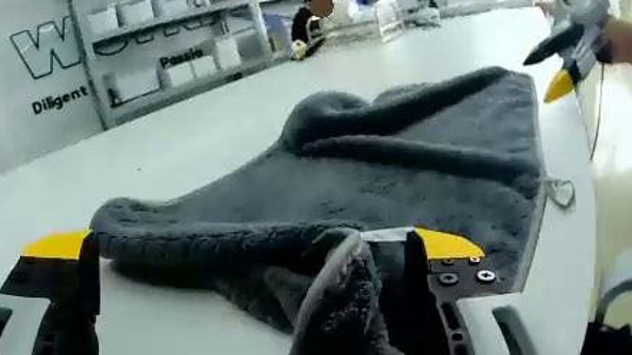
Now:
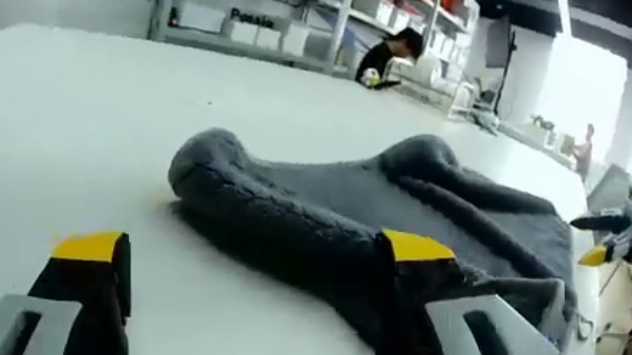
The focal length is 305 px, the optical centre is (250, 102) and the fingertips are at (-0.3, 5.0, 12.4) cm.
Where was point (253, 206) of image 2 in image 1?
[149, 247]
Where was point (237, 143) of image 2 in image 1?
[127, 203]
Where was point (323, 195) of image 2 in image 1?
[226, 204]
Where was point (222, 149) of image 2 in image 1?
[111, 215]
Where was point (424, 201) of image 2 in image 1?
[332, 156]
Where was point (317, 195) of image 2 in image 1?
[218, 208]
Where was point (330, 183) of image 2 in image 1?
[235, 189]
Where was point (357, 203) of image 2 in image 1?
[260, 196]
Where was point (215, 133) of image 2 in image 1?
[108, 204]
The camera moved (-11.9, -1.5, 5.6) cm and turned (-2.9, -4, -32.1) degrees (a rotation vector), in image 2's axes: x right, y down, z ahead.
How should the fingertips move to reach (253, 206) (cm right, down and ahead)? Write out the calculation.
Match in image 1: (149, 247)
Lens distortion: too large to triangulate
Depth by eye: about 15.9 cm
Right of the camera: about 0.2 cm
Down from the camera: about 5.6 cm
From the fingertips = (right, down, depth) - fingertips = (0.2, 5.6, 15.9) - (-0.3, 5.0, 12.4) = (0.5, 0.6, 3.5) cm
Between the fingers? no
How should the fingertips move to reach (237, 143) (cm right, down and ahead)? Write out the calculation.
Match in image 1: (127, 203)
Lens distortion: too large to triangulate
Depth by eye: about 22.0 cm
Right of the camera = (x - centre x) * depth / focal length = (237 - 250) * 22.0 / 305 = -0.9 cm
Down from the camera = (y - centre y) * depth / focal length = (143 - 102) * 22.0 / 305 = 3.0 cm
From the fingertips = (right, down, depth) - fingertips = (-0.9, 3.0, 22.0) - (-0.3, 5.0, 12.4) = (-0.6, -2.0, 9.6) cm
Between the fingers? no
